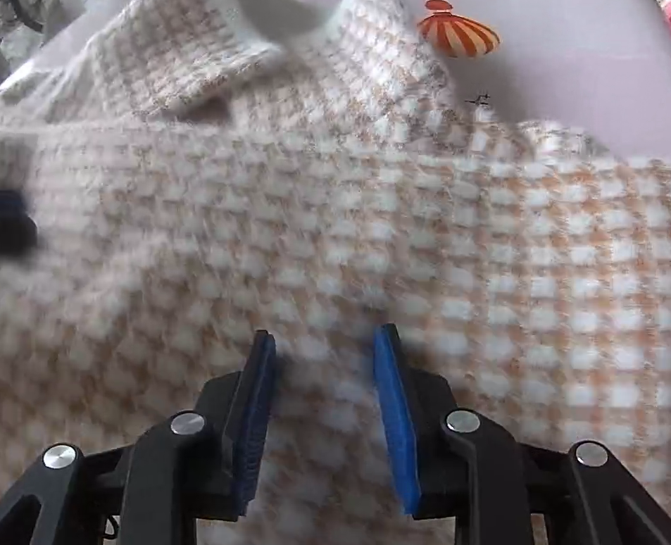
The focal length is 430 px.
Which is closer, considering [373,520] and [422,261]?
[373,520]

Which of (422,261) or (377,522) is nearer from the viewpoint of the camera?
(377,522)

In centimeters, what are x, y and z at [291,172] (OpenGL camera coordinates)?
(-1.6, 3.7, -15.5)

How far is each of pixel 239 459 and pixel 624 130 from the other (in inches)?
8.37

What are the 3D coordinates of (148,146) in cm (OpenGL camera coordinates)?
(-7.8, 5.2, -16.3)

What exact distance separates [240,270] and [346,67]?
5.30 inches

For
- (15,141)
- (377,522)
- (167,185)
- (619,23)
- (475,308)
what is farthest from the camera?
(619,23)

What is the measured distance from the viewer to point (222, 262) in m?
0.140

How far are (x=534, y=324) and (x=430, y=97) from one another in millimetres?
108

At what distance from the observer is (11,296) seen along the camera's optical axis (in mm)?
135

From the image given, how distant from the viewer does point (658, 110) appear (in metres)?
0.174

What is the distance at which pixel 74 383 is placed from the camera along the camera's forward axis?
4.83 inches

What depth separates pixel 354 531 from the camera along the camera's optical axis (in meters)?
0.105

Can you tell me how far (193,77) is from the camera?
0.212 metres

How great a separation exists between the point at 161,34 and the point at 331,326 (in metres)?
0.223

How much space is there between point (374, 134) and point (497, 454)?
0.145m

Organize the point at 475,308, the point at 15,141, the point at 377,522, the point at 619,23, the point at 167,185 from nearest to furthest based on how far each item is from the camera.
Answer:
the point at 377,522 < the point at 475,308 < the point at 167,185 < the point at 15,141 < the point at 619,23

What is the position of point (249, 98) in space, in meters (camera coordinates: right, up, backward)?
(-0.045, 0.090, -0.209)

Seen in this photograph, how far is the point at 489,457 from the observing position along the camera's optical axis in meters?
0.069

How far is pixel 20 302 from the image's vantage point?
135mm

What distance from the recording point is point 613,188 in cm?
13.5

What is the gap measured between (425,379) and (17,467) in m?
0.130
